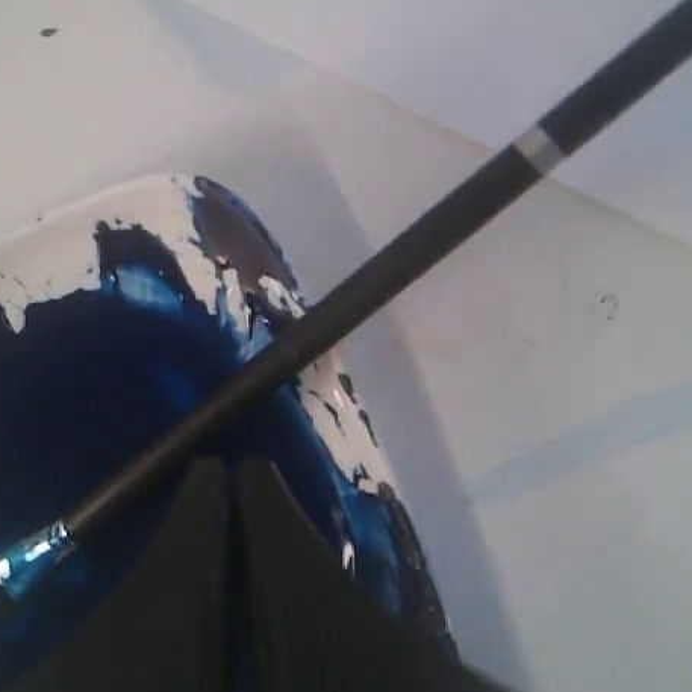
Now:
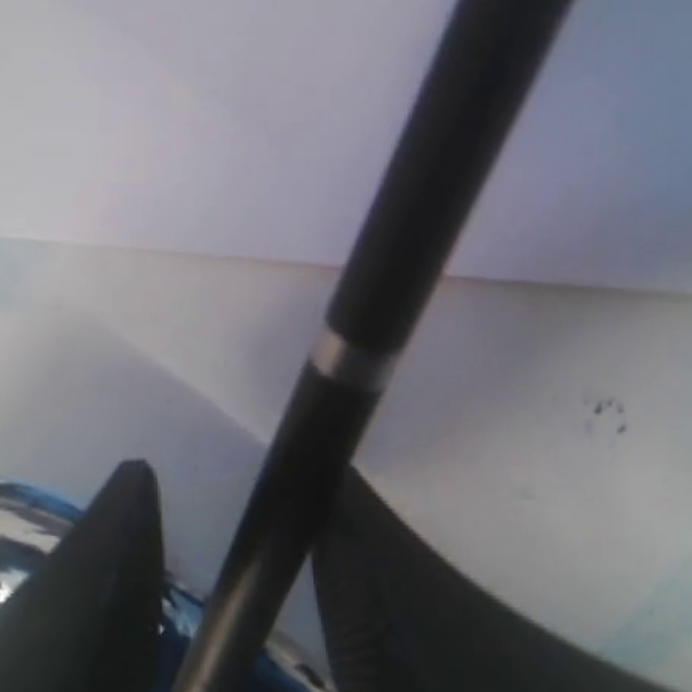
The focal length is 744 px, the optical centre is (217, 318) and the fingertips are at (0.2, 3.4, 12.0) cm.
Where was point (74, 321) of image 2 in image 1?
[285, 120]
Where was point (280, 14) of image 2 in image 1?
out of view
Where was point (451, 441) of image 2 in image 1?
[499, 292]
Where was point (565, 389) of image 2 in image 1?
[589, 281]
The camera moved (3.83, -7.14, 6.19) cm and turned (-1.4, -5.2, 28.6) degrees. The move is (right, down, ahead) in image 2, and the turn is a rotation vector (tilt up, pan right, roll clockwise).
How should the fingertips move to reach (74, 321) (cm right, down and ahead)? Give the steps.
Same point in image 1: (285, 120)
Lens distortion: small
Without the rotation = (285, 120) rotated by (1.4, 5.2, -28.6) degrees = (242, 75)
Disparity in y = 75 − 321 = -246 px
Pixels from centre = 75 − 318 = -243 px
Depth = (focal length × move down − pixels from centre × move ahead) / disparity = (744 × (-7.14) − (-243) × 6.19) / (-246) = (-5312.16 − (-1504.17)) / (-246) = -3807.99 / (-246) = 15.5 cm
Right of the camera = (x − centre x) × depth / focal length = (74 − 217) × 15.5 / 744 = -3.0 cm
Down from the camera = (y − centre y) × depth / focal length = (321 − 318) × 15.5 / 744 = 0.1 cm
Offset = (right, down, depth) − fingertips = (-3.0, 0.1, 15.5) − (0.2, 3.4, 12.0) = (-3.2, -3.3, 3.5) cm
Between the fingers? no
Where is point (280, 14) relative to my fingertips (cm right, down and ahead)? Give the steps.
Same point in image 1: out of view, so can't triangulate
Depth ≈ 11.4 cm
Right of the camera = (x − centre x) × depth / focal length = (280 − 217) × 11.4 / 744 = 1.0 cm
Down from the camera = (y − centre y) × depth / focal length = (14 − 318) × 11.4 / 744 = -4.7 cm
Offset = (right, down, depth) − fingertips = (1.0, -4.7, 11.4) − (0.2, 3.4, 12.0) = (0.8, -8.1, -0.6) cm
Between the fingers? no
